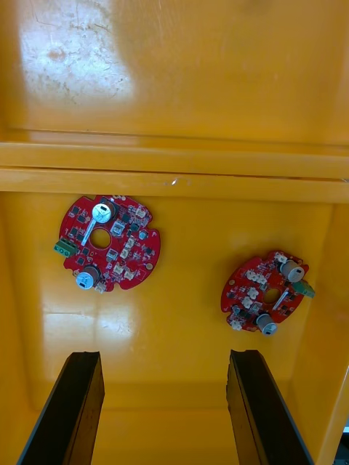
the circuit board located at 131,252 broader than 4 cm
Yes
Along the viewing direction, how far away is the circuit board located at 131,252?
25 cm
